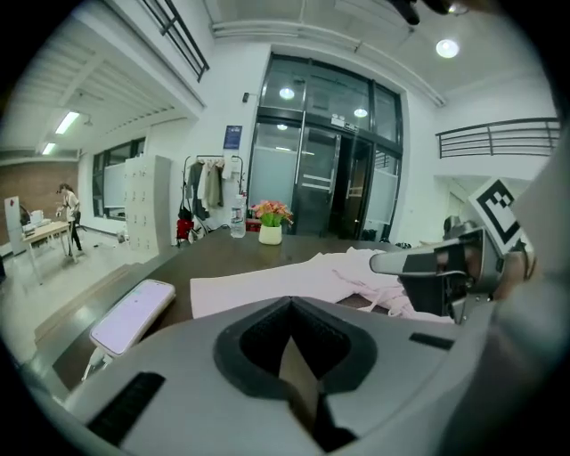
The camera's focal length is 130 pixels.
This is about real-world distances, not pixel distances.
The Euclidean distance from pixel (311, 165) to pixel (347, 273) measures 259 cm.
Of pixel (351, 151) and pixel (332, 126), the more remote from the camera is pixel (351, 151).
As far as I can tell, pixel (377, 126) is 242 cm from the camera.
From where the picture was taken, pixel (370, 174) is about 257 cm away.
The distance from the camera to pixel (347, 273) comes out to 38 cm.
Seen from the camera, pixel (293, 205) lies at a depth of 262 cm.
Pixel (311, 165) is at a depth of 252 cm.
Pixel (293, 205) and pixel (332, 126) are 184 cm apart.
